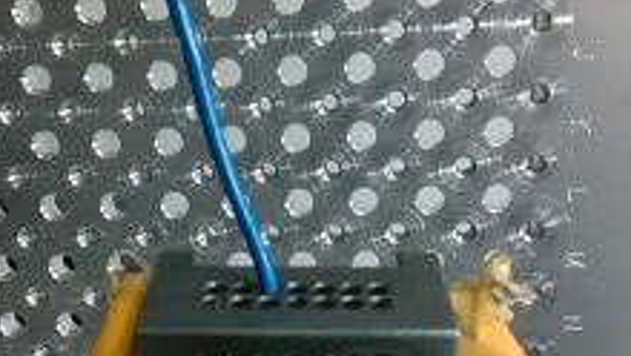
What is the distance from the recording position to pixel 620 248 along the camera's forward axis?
10.21 inches

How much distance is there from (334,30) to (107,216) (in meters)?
0.09

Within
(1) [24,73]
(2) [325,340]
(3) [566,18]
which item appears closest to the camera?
(2) [325,340]

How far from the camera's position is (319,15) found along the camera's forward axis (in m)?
0.26

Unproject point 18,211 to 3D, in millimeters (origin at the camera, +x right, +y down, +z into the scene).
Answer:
(-97, 11, 278)

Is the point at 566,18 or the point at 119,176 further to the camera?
the point at 119,176

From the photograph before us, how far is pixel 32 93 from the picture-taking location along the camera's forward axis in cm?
27.0

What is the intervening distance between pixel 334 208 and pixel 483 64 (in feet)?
0.20

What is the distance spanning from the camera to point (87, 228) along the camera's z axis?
27.8cm

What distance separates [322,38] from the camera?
0.26 metres

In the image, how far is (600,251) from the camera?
260mm

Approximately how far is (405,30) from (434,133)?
0.03 m

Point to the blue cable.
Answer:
[205, 84]

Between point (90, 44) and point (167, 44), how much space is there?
0.02m

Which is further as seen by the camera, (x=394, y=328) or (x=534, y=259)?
(x=534, y=259)

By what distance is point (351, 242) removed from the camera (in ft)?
0.88

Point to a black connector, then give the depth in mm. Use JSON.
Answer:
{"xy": [288, 311], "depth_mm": 123}

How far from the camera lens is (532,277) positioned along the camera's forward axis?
26.4cm

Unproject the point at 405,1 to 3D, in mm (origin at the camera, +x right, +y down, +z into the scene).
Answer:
(26, -50, 253)
